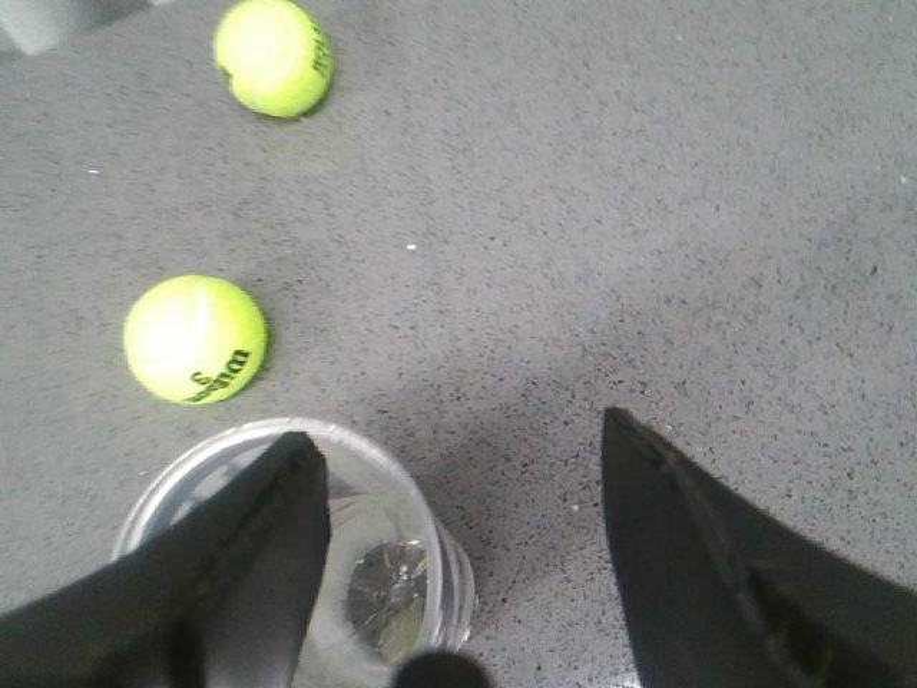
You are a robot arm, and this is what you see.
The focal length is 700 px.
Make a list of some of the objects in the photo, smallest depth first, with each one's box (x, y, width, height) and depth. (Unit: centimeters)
- yellow tennis ball: [123, 275, 144, 129]; 34.4 cm
- yellow tennis ball: [213, 0, 121, 118]; 41.4 cm

